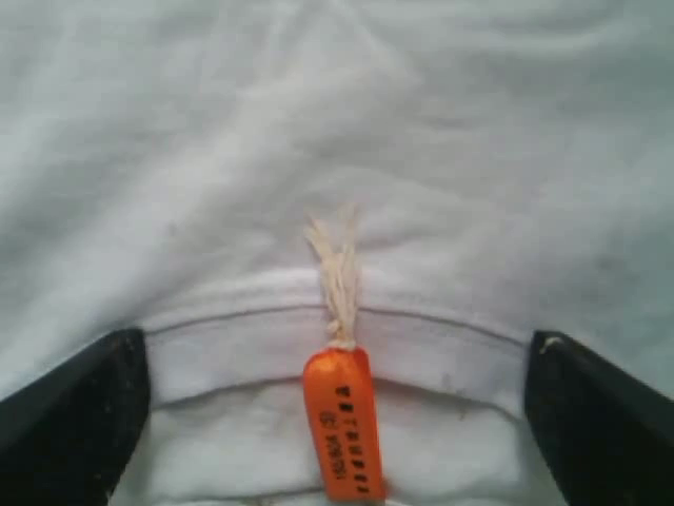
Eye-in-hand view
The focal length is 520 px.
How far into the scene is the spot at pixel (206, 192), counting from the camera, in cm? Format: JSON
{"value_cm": 11.1}
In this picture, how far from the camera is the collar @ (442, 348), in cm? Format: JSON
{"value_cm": 12.2}
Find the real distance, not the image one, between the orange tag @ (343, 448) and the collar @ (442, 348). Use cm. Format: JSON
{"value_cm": 3.2}
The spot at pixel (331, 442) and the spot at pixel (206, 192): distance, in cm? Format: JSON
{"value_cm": 6.0}
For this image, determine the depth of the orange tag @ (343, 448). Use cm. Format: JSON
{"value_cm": 11.3}
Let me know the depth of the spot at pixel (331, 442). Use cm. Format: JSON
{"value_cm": 11.2}
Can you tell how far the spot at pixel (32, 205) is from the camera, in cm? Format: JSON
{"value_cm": 11.1}
